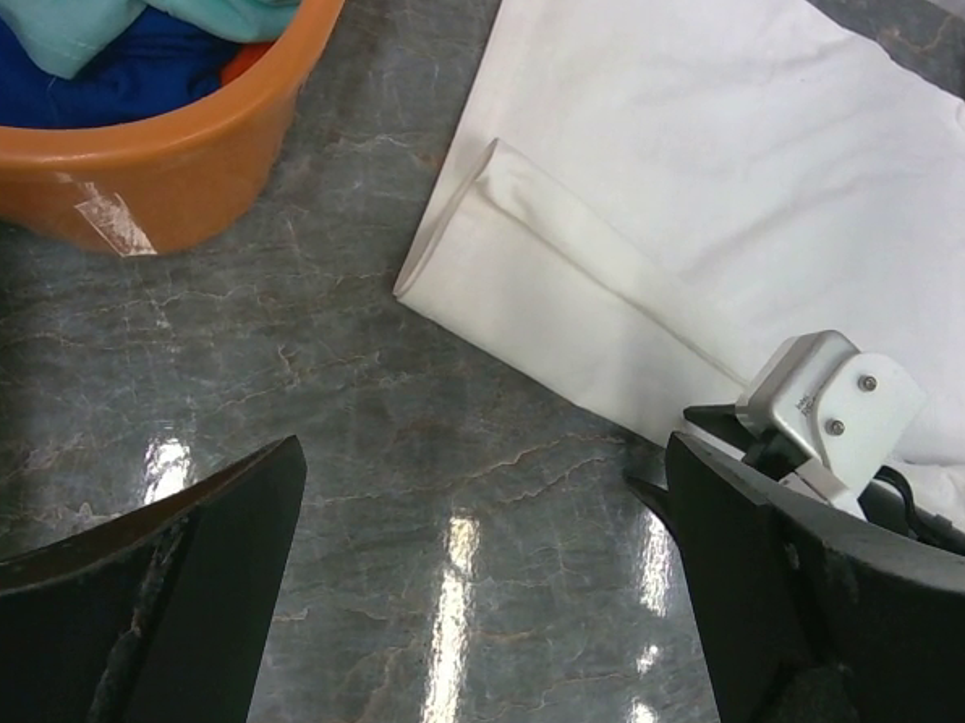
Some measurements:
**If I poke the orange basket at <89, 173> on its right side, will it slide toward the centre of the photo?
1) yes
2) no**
2)

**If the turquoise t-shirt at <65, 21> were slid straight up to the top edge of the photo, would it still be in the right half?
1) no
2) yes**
1)

